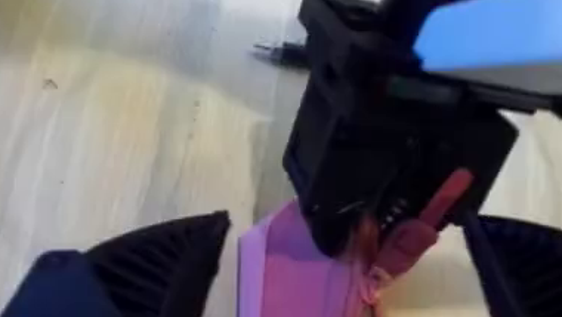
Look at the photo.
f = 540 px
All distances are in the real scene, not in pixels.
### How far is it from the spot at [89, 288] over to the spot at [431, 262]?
It comes to 263 mm.

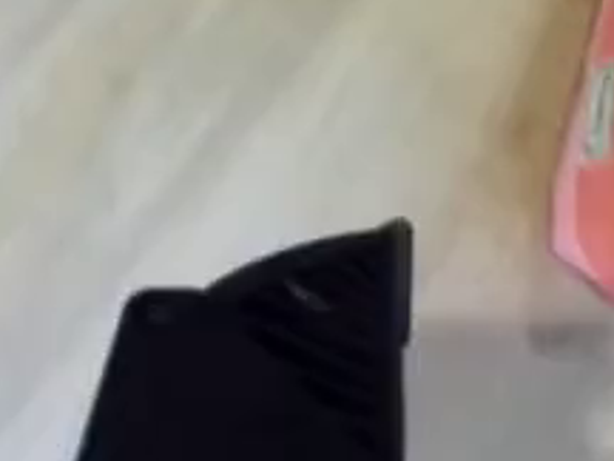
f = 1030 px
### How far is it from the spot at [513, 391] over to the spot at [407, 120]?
It comes to 112 mm.

